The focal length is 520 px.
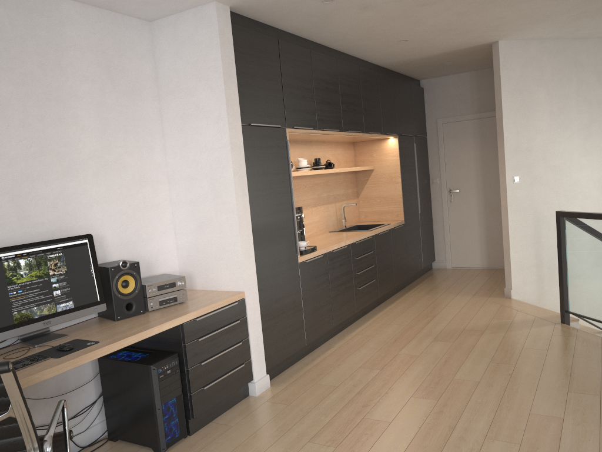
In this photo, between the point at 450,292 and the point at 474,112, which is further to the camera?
the point at 474,112

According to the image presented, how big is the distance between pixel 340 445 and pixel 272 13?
294cm

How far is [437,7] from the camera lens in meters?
4.02

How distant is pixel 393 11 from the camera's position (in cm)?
402

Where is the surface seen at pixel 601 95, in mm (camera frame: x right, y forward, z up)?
(3294, 5710, 1433)

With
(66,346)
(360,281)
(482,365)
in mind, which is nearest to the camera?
(66,346)

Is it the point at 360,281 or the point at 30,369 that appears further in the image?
the point at 360,281

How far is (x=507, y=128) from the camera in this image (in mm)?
5437

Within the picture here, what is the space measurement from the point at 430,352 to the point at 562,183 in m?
2.75

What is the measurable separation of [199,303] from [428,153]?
5.01 metres

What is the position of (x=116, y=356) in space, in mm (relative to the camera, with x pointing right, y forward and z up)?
(-1120, 3158, -792)

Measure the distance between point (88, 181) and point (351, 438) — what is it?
87.1 inches

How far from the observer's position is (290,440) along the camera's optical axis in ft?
9.87

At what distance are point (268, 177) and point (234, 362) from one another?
136 centimetres

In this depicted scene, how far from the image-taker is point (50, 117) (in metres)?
3.04

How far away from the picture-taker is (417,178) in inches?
274

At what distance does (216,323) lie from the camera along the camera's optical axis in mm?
3348

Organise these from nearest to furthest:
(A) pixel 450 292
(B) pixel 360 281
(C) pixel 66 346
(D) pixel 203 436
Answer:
1. (C) pixel 66 346
2. (D) pixel 203 436
3. (B) pixel 360 281
4. (A) pixel 450 292

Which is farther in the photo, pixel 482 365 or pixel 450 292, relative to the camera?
pixel 450 292

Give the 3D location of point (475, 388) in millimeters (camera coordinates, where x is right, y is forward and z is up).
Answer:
(1166, 3476, -1080)

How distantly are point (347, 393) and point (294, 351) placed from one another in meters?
0.70

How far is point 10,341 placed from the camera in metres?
2.80

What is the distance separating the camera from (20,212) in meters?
2.87
